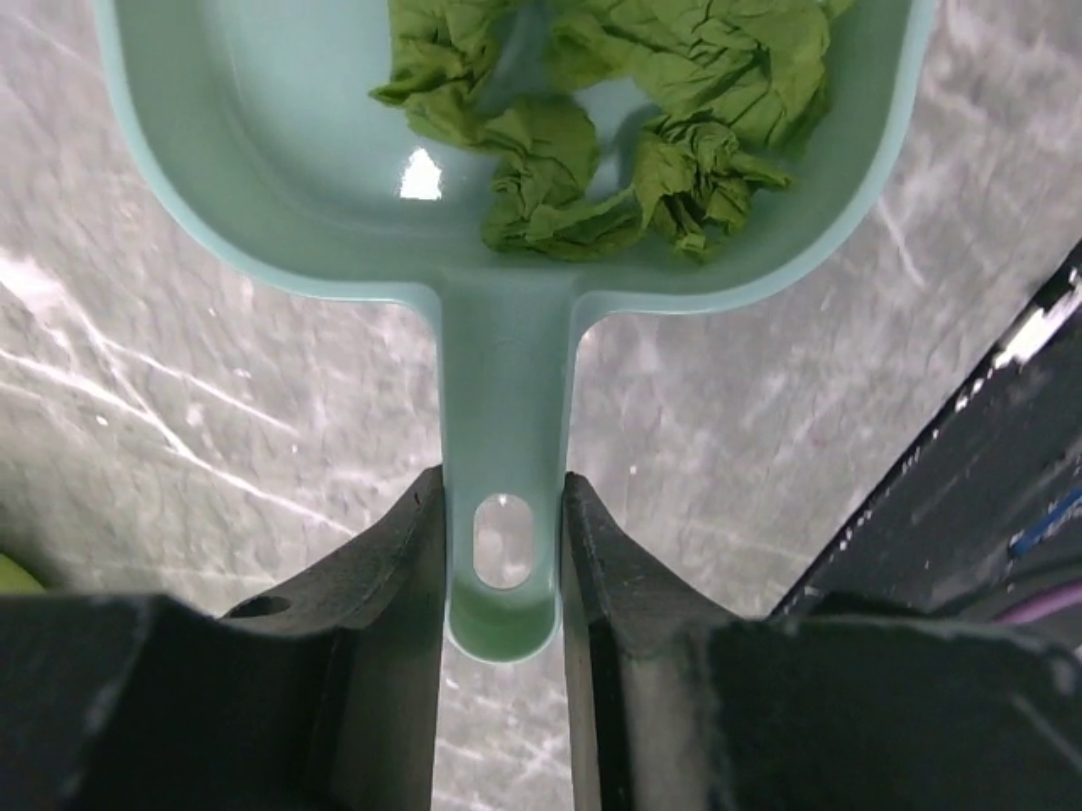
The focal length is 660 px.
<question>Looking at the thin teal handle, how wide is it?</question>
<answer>0.024 metres</answer>
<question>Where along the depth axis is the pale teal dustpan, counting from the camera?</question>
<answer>0.140 metres</answer>
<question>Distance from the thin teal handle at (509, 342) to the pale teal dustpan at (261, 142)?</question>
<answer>0.071 metres</answer>
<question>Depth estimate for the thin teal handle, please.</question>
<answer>0.126 metres</answer>
